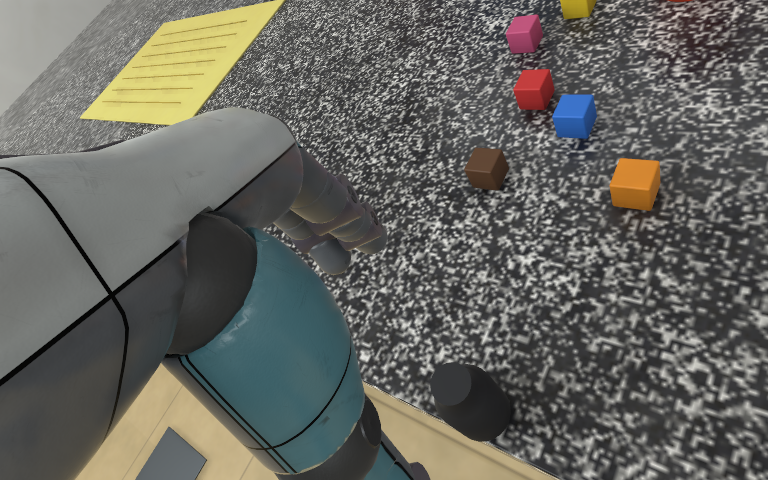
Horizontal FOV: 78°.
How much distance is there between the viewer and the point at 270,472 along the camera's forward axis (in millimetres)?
1448

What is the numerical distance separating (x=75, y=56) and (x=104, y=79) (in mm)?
521

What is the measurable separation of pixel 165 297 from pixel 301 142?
701 millimetres

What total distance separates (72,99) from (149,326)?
5.855ft

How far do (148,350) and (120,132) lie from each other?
1263 mm

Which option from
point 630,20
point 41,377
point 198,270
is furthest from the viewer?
point 630,20

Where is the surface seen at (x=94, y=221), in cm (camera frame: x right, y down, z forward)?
(-4.6, -0.3, 7.6)

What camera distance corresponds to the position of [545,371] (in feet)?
1.292

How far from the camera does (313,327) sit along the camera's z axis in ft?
0.337

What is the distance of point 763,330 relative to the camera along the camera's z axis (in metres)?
0.340

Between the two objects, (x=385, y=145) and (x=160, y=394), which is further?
(x=160, y=394)

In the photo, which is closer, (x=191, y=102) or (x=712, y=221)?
(x=712, y=221)

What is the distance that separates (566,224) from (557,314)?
9.5cm

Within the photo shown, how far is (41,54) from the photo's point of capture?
2.305 metres

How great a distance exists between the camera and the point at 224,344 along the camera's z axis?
93 mm

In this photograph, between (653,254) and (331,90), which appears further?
(331,90)

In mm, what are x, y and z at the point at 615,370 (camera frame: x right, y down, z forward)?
(182, 102, 370)

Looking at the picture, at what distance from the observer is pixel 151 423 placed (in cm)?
179.4

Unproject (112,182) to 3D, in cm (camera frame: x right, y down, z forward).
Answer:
(-4.7, -1.0, 8.2)

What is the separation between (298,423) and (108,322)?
50 millimetres

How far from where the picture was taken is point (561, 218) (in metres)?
0.464

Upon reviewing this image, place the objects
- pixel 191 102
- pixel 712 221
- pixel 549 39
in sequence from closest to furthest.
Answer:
pixel 712 221 → pixel 549 39 → pixel 191 102

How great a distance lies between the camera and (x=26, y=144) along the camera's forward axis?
1.475 meters
